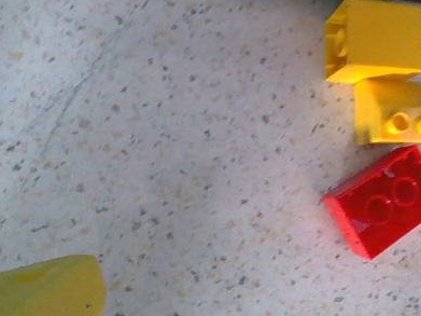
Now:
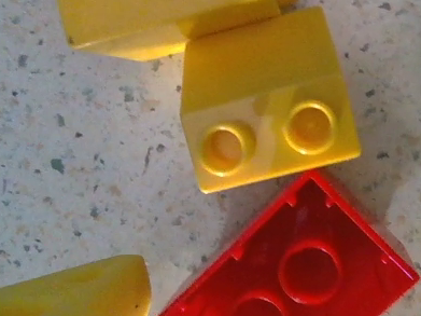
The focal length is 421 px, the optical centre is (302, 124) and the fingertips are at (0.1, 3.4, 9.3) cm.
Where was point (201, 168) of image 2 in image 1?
[386, 128]
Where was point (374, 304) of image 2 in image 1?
out of view
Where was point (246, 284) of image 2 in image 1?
[376, 190]
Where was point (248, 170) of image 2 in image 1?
[403, 135]
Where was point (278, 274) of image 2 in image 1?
[392, 189]
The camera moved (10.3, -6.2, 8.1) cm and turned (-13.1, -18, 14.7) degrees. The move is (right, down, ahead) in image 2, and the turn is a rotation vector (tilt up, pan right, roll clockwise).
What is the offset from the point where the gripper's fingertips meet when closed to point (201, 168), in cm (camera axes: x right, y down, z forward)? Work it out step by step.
In image 1: (386, 128)
Lens distortion: small
Without the rotation = (386, 128) rotated by (13.1, 18, -14.7) degrees = (527, -19)
Shift in x = 527 - 201 = 326 px
Pixels from centre = 527 - 302 = 225 px
Depth = (focal length · move right - pixels from centre · move ahead) / shift = (421 · 10.3 - 225 · 8.1) / 326 = (4336.3 - 1822.5) / 326 = 2513.8 / 326 = 7.7 cm
Right of the camera = (x - centre x) · depth / focal length = (201 - 302) · 7.7 / 421 = -1.8 cm
Down from the camera = (y - centre y) · depth / focal length = (168 - 124) · 7.7 / 421 = 0.8 cm
Offset = (right, down, depth) - fingertips = (-1.8, 0.8, 7.7) - (0.1, 3.4, 9.3) = (-1.9, -2.6, -1.6) cm
Is that point where the fingertips would close? no
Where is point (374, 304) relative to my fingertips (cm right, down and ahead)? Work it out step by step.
In image 1: out of view, so can't triangulate
Depth by eye ≈ 8.6 cm
Right of the camera = (x - centre x) · depth / focal length = (374 - 302) · 8.6 / 421 = 1.5 cm
Down from the camera = (y - centre y) · depth / focal length = (304 - 124) · 8.6 / 421 = 3.7 cm
Offset = (right, down, depth) - fingertips = (1.5, 3.7, 8.6) - (0.1, 3.4, 9.3) = (1.4, 0.3, -0.7) cm
Is that point where the fingertips would close? yes
